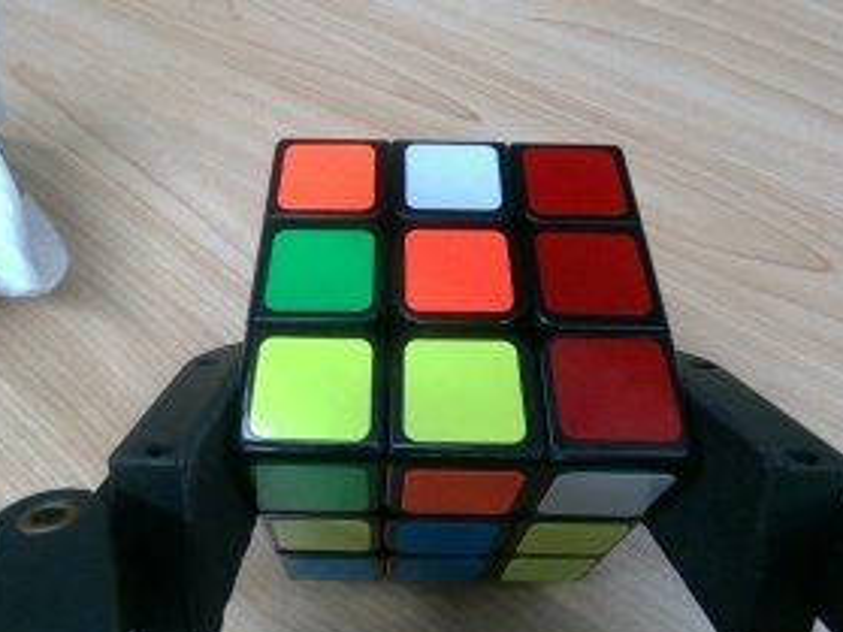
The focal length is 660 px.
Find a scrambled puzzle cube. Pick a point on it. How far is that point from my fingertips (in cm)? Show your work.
Where the fingertips would meet: at (431, 400), depth ≈ 11.2 cm
Scrambled puzzle cube: at (466, 427), depth ≈ 6.9 cm
Forward = object depth − fingertip depth = 6.9 − 11.2 = -4.3 cm
Right of the fingertips ≈ 0.0 cm
Down from the fingertips ≈ 0.0 cm
Distance = √(forward² + right² + down²) = √((-4.3)² + 0.0² + 0.0²) = 4.3 cm
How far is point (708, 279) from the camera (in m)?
0.16
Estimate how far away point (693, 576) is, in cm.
7.6
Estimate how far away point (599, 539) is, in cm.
8.9
